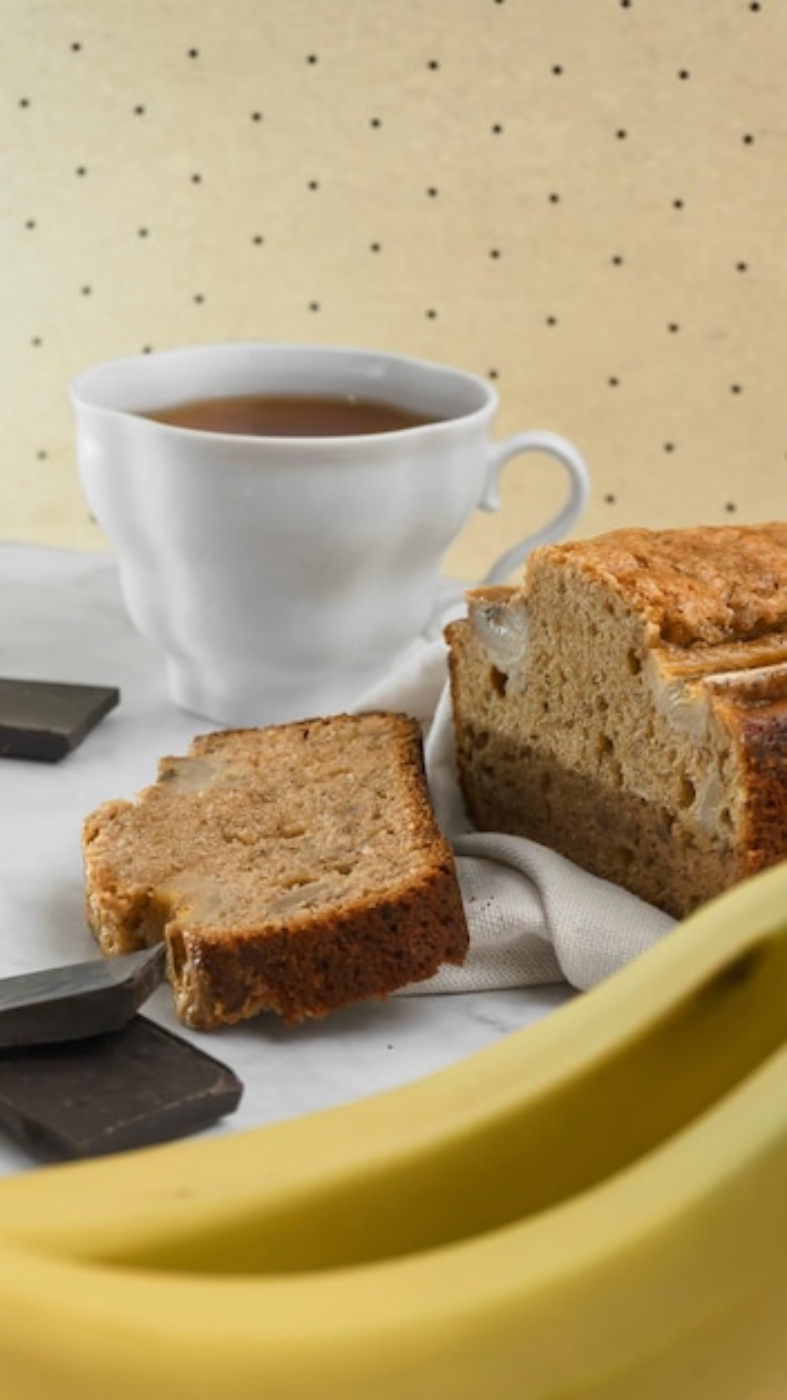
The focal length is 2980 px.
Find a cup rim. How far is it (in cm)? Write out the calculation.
Pixel: (307, 354)
Edge pixels: (74, 381), (495, 390)
Size in the image = √((495 − 74)² + (390 − 381)²) = 421 px
Real size ≈ 9.6 cm
Distance from the camera = focal length × real size ÷ size in the image = 2980 × 9.6 ÷ 421 = 68.0 cm
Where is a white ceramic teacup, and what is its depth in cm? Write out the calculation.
Pixel: (291, 517)
Edge pixels: (108, 535), (586, 490)
Size in the image = √((586 − 108)² + (535 − 490)²) = 480 px
Real size ≈ 10.4 cm
Distance from the camera = focal length × real size ÷ size in the image = 2980 × 10.4 ÷ 480 = 64.6 cm
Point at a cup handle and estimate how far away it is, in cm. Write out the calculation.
Pixel: (560, 517)
Edge pixels: (504, 582), (555, 432)
Size in the image = √((555 − 504)² + (582 − 432)²) = 158 px
Real size ≈ 3.7 cm
Distance from the camera = focal length × real size ÷ size in the image = 2980 × 3.7 ÷ 158 = 69.8 cm
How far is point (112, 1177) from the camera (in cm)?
39.8
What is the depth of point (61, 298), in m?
0.839
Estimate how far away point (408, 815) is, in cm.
56.7
